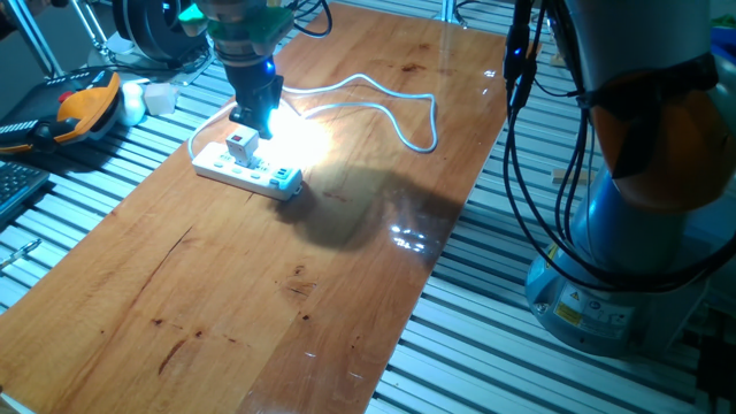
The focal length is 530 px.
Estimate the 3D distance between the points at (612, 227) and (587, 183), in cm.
7.1
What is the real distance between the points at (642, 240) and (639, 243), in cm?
0.4
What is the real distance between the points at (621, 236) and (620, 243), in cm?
0.9
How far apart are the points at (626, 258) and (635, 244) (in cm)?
2.0
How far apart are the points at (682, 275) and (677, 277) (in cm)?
0.9
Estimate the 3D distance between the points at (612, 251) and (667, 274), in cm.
7.2
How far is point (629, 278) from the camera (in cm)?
66.0
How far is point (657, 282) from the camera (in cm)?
65.9
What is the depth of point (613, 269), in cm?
66.2
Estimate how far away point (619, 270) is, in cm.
65.9
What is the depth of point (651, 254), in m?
0.65
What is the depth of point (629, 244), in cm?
65.2
